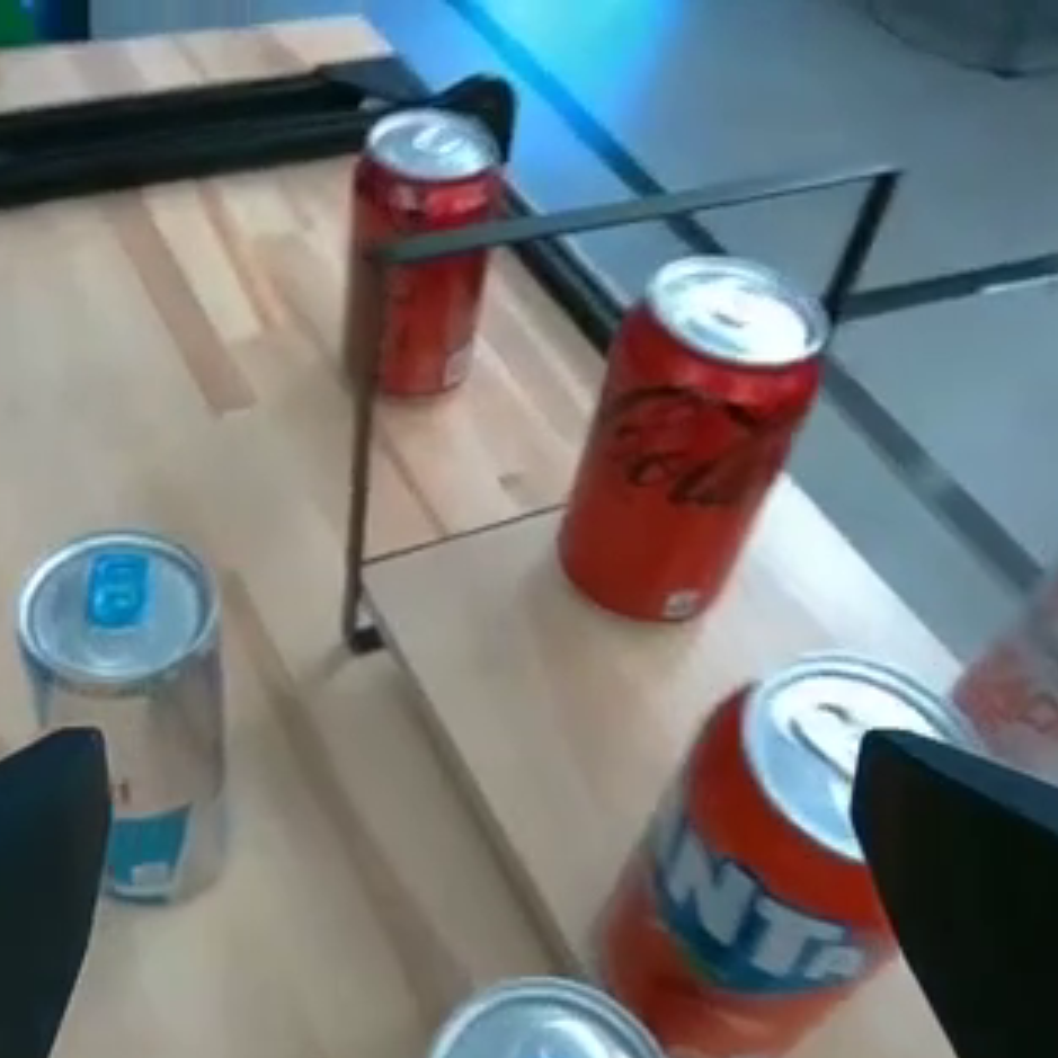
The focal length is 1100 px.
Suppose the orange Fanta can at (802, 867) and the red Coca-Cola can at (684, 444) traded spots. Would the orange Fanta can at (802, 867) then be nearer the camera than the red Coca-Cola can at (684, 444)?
no

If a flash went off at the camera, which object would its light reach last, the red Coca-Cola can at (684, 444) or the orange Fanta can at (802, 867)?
the red Coca-Cola can

